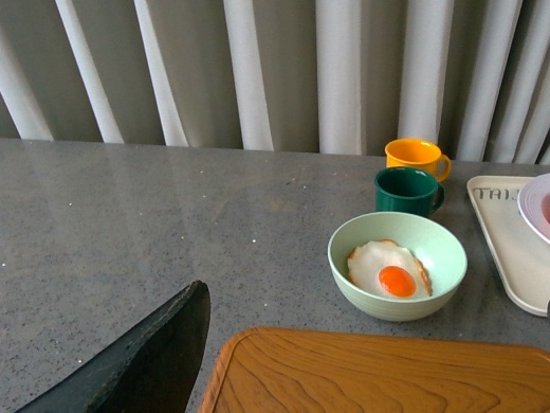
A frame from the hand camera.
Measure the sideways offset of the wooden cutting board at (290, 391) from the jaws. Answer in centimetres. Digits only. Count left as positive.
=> +4.4
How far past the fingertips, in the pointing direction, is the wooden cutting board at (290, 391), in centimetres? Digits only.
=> 12.9
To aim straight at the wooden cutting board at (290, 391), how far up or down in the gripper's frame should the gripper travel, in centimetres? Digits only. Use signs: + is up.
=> -21.1
